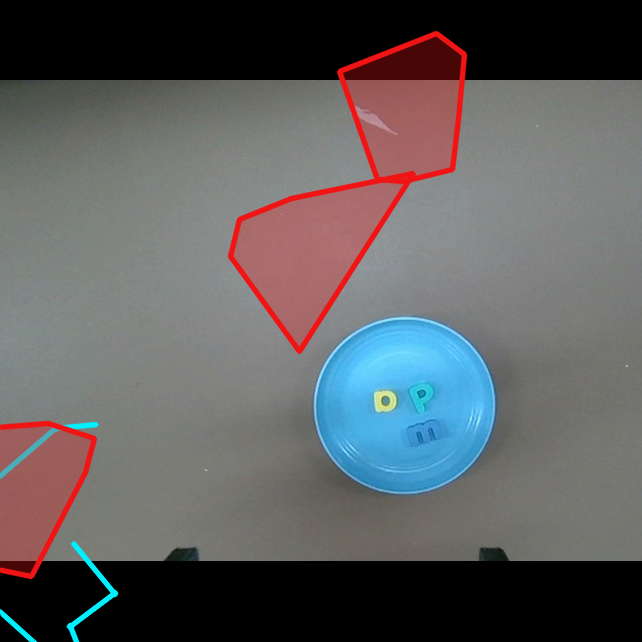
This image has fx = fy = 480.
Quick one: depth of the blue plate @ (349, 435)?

535 mm

